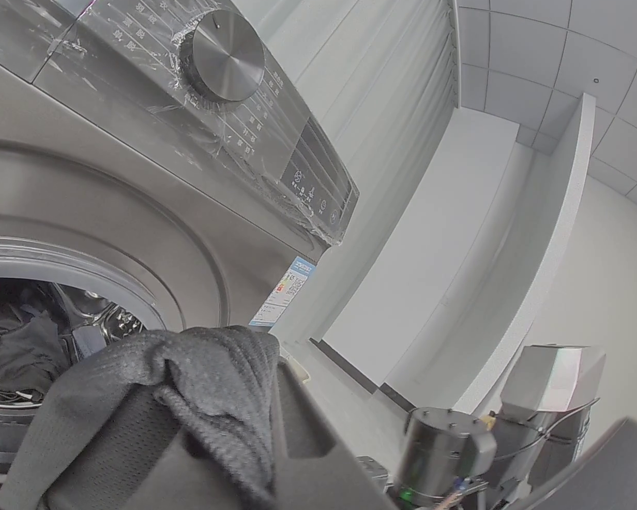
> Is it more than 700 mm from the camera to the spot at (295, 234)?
no
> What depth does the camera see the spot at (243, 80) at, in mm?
Around 141 mm.
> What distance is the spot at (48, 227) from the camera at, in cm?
The depth is 11.0 cm.
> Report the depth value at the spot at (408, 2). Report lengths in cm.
Its depth is about 108.2 cm.
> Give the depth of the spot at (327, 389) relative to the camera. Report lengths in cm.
That's 186.0 cm.
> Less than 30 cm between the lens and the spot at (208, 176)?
yes
